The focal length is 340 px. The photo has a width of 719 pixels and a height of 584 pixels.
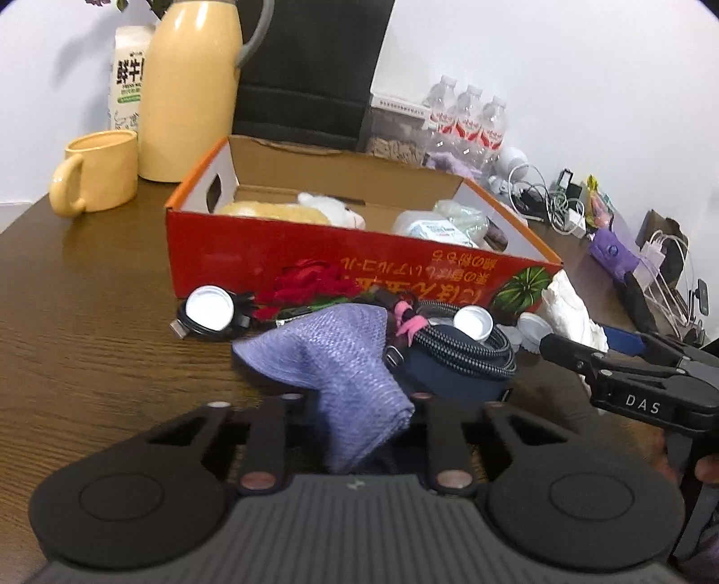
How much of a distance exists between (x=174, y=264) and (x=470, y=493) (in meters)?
0.215

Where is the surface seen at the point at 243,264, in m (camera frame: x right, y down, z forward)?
(-0.076, -0.023, 0.213)

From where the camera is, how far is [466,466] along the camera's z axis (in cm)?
6.3

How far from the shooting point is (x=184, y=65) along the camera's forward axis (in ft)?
0.949

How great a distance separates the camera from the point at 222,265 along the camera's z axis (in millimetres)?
210

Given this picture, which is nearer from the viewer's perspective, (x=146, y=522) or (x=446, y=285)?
(x=146, y=522)

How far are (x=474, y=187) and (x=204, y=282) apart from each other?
36.1cm

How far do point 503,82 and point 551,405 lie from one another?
687mm

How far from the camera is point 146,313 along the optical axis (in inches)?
8.07

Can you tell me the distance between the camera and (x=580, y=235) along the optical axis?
686 mm

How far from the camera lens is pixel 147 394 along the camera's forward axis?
15.9 cm

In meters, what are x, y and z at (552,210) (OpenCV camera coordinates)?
(0.470, -0.217, 0.693)

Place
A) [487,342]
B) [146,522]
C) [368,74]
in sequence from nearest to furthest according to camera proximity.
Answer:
[146,522] < [487,342] < [368,74]

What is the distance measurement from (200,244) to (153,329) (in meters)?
0.067

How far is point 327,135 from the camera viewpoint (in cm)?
51.7

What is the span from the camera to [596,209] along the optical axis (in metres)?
0.718

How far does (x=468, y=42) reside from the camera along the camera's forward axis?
51.7cm

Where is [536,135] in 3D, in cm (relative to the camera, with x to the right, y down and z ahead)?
(43.4, -40.2, 66.3)

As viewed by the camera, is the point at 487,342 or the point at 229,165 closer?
the point at 487,342

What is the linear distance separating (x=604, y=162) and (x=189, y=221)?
1.033 metres

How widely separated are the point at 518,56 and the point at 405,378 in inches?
29.86

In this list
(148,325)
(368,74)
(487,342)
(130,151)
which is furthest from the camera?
(368,74)
